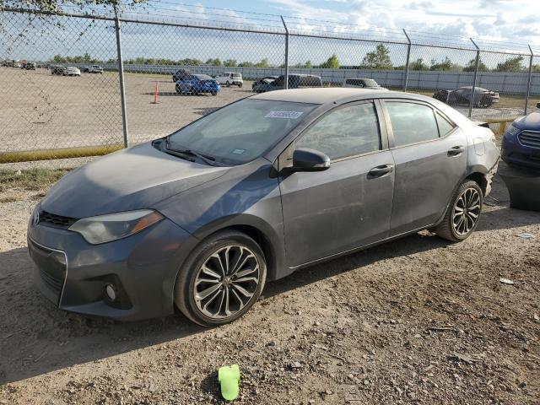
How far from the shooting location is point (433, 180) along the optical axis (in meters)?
4.31

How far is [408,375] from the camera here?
9.06 ft

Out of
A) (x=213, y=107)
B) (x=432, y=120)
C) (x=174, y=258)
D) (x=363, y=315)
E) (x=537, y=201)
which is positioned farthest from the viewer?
(x=213, y=107)

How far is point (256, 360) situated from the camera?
2.88 m

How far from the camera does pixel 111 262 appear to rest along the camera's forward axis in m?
2.77

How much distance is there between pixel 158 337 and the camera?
10.2 ft

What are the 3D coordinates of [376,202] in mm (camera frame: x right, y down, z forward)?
(898, 4, 3867)

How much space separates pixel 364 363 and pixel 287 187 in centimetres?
129

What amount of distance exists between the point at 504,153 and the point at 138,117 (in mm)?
13710

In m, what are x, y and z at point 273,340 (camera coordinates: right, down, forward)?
(0.03, 0.93, 3.09)

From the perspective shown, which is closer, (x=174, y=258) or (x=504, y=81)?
(x=174, y=258)

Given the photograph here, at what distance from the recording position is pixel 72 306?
114 inches

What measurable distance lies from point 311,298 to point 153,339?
4.15 feet

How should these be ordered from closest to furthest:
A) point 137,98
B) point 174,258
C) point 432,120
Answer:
point 174,258
point 432,120
point 137,98

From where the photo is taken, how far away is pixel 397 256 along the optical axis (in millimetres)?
4551

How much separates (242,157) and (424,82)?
2983 cm

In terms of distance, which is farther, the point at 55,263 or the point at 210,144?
the point at 210,144

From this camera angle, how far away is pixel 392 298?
369 cm

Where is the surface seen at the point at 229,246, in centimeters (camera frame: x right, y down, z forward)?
(-28, 30, 311)

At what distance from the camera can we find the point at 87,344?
3.00 metres

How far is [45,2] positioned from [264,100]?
164 inches

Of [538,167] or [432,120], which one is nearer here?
[432,120]

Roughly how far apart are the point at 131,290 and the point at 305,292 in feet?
4.93
